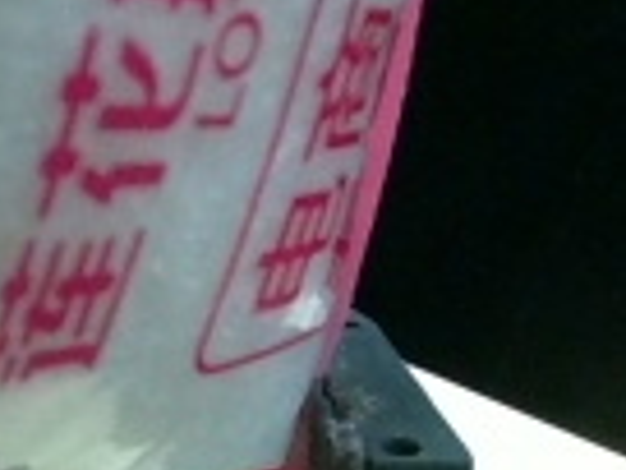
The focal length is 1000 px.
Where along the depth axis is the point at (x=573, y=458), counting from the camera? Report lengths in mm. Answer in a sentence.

From the lens, the point at (x=573, y=458) is about 310 millimetres away.

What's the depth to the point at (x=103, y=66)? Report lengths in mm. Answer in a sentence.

From where the picture was taken, the point at (x=103, y=66) is about 57 millimetres away.

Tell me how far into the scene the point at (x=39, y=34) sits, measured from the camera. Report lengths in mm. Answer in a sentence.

In camera coordinates, the point at (x=39, y=34) has a depth of 54 millimetres.

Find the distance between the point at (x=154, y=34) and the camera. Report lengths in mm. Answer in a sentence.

Seen from the camera, the point at (x=154, y=34) lies at a depth of 59 millimetres.

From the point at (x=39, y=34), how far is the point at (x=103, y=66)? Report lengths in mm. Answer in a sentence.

A string stretched from the point at (x=39, y=34) to the point at (x=103, y=66) would measure 5 millimetres.

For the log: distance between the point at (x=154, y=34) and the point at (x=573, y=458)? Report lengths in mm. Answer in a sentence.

The actual distance between the point at (x=154, y=34) and the point at (x=573, y=458) is close to 277 millimetres.

